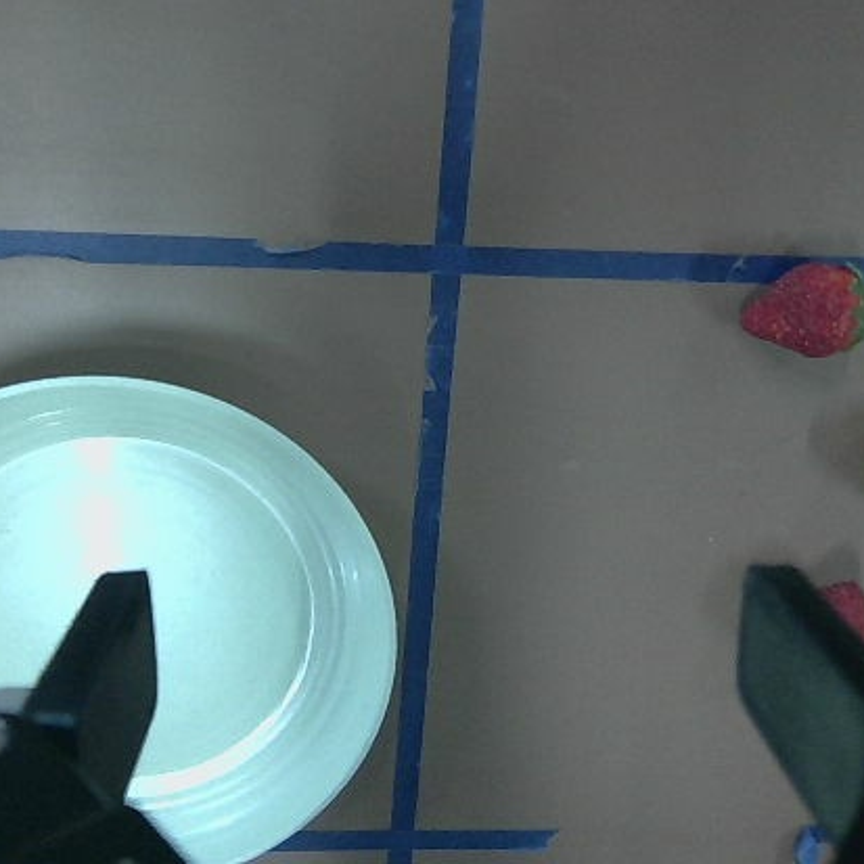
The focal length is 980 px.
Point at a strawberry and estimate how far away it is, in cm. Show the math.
Position in the image: (810, 310)
Edge pixels: (805, 264), (805, 354)
Size in the image = 354 - 264 = 90 px
Real size ≈ 2.9 cm
Depth = focal length · real size / size in the image = 980 · 2.9 / 90 = 31.6 cm
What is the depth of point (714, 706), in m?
0.383
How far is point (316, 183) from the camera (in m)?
0.317
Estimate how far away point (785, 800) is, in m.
0.399
